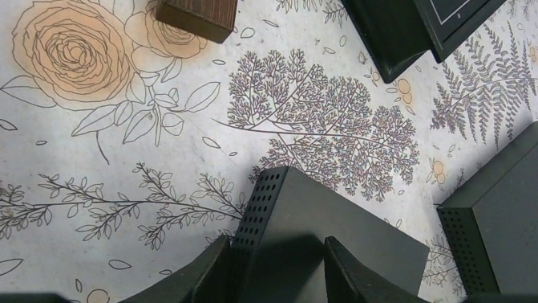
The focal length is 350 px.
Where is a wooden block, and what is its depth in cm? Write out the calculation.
Location: (204, 16)
Edges: (160, 21), (234, 21)
Size in the image = 234 - 160 = 74 px
Real size ≈ 3.1 cm
Distance from the camera = focal length · real size / size in the image = 350 · 3.1 / 74 = 14.7 cm
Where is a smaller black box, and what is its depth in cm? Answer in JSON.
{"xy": [515, 216], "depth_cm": 23.5}
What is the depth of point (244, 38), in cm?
16.2
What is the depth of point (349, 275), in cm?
9.9
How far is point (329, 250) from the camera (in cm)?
13.5
